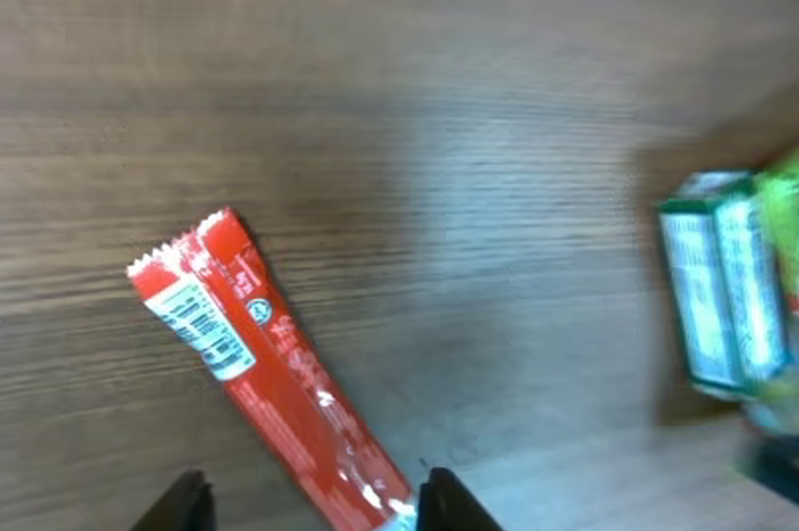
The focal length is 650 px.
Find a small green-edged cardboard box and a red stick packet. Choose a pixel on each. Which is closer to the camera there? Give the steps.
Small green-edged cardboard box: pixel (722, 258), depth ≈ 25.9 cm
Red stick packet: pixel (207, 288), depth ≈ 18.5 cm
Compare the depths: 18.5 < 25.9
Answer: red stick packet
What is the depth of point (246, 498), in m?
0.210
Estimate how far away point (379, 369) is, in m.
0.225
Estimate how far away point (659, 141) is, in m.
0.269
